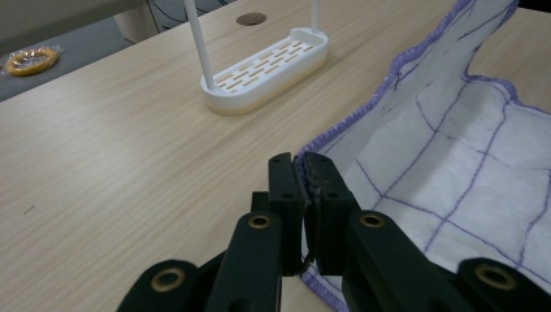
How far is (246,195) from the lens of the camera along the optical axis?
0.224m

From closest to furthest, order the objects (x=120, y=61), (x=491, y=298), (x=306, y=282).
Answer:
1. (x=491, y=298)
2. (x=306, y=282)
3. (x=120, y=61)

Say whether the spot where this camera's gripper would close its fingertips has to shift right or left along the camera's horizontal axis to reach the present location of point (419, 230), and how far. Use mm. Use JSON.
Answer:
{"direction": "right", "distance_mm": 86}

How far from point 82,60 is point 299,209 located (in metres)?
2.186

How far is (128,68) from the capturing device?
37.2 cm

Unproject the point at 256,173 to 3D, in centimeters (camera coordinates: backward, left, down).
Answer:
(-23.8, 1.6, 1.5)

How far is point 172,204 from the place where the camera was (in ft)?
0.728

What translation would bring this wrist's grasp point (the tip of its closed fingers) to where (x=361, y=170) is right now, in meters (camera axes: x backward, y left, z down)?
(-0.095, -0.054, 0.003)

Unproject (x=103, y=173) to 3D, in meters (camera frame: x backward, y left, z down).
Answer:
(-0.249, 0.153, 0.015)

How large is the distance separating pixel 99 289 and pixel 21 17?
149.5 centimetres

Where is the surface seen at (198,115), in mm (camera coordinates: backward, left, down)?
(-295, 81, -43)

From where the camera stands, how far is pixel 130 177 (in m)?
0.244

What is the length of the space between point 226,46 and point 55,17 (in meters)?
1.311

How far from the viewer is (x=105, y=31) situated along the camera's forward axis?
202.6 cm

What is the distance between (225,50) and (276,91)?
0.437ft

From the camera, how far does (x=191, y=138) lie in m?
0.272

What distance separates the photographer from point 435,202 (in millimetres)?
201

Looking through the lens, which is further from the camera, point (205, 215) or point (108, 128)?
point (108, 128)

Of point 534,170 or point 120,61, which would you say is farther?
point 120,61

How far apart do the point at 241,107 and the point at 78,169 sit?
159mm

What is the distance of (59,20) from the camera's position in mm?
1247

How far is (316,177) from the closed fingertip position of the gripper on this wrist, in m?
0.026

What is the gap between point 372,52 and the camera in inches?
14.02

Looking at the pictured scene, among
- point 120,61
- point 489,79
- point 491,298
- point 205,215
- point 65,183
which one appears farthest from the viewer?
point 120,61

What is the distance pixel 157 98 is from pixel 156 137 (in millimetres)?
67

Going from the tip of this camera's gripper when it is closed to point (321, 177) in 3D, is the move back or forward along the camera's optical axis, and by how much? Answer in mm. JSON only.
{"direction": "back", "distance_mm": 26}

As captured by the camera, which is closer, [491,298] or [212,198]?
[491,298]
